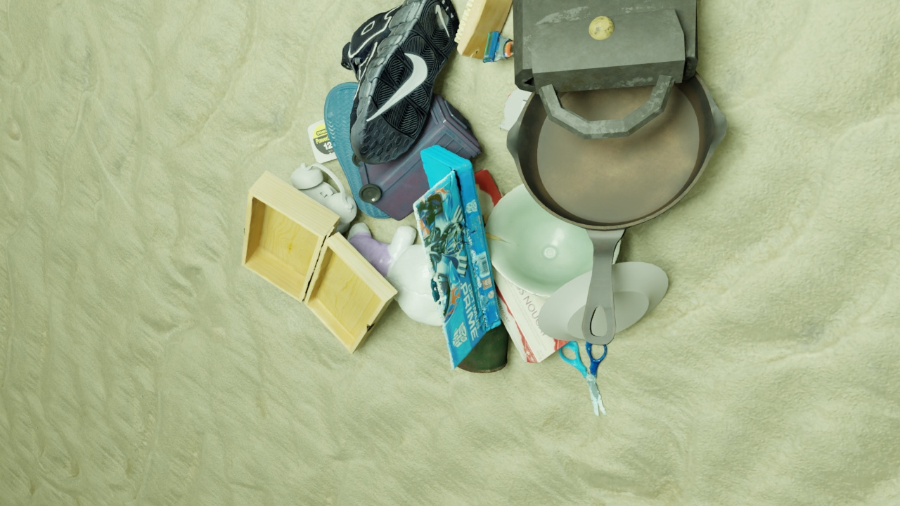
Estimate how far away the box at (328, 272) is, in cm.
99.1
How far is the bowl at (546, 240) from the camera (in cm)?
86.4
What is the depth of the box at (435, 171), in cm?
80.9
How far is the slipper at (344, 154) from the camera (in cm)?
95.3
